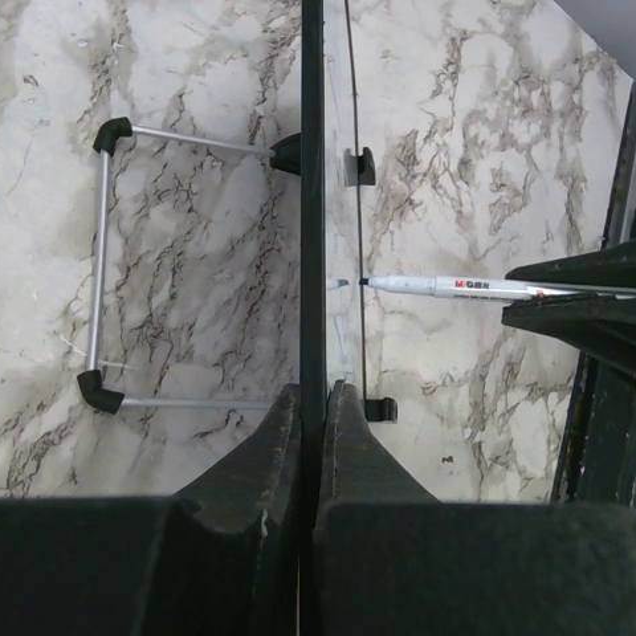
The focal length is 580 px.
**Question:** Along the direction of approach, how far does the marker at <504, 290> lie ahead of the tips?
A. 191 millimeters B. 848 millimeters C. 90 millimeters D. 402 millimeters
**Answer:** C

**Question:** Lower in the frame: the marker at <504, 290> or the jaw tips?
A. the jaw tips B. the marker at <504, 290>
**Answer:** A

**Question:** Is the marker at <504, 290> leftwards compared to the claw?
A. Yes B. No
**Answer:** B

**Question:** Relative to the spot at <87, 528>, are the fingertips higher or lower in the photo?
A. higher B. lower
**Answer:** A

